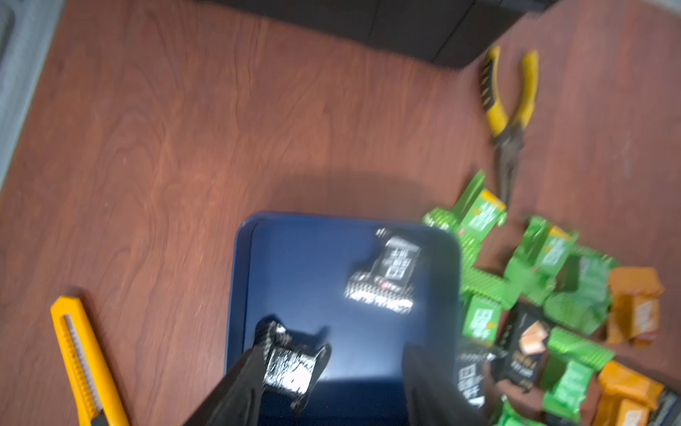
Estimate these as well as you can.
1. Estimate the distance from the fingertips to the black packet at 528,327. Give it in millimetres. Roughly is fine.
roughly 265 mm
2. Distance the end effector must still advance to come level with the yellow-handled pliers at 507,134? Give it in millimetres. Roughly is fine.
roughly 203 mm
3. Is it a move to the right to line the TCP up with the yellow-handled pliers at 507,134?
yep
4. From the hand camera, give the yellow-handled pliers at 507,134's vertical offset from the gripper centerline. Give it in millimetres. Roughly is fine.
up: 47 mm
